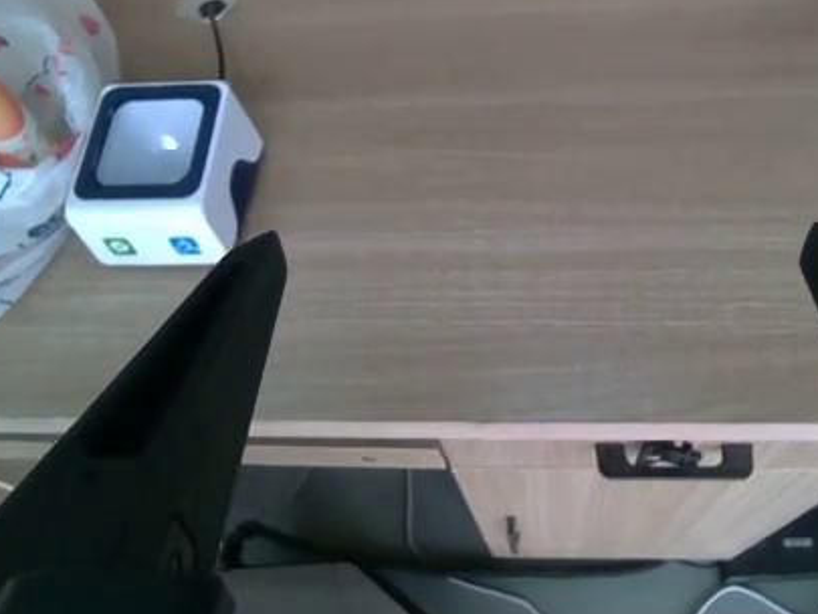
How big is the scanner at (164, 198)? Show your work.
Physical span ≈ 12.6 cm
Edge pixels: (164, 81), (164, 265)
Span in pixels = 265 - 81 = 184 px
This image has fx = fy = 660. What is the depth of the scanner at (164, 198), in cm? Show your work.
Depth = focal length × physical span / span in pixels = 660 × 12.6 / 184 = 45.2 cm
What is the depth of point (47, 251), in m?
0.452
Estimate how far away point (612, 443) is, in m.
0.459
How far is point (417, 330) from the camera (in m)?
0.408
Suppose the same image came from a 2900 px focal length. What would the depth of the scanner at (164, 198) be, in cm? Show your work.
Depth = focal length × physical span / span in pixels = 2900 × 12.6 / 184 = 198.6 cm
